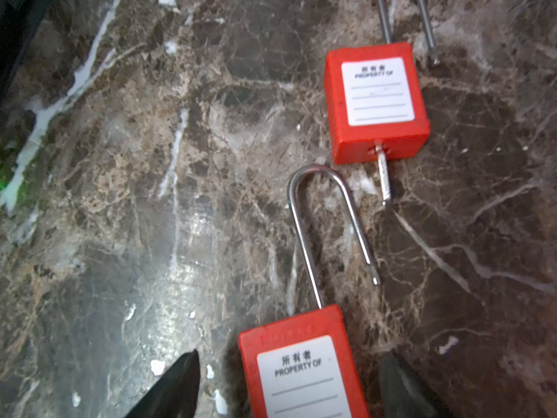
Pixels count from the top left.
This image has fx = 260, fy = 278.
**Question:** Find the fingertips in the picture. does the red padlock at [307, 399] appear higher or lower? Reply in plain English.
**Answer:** The red padlock at [307, 399] is lower in the picture.

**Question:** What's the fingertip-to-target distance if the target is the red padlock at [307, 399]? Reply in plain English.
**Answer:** It measures 12 millimeters.

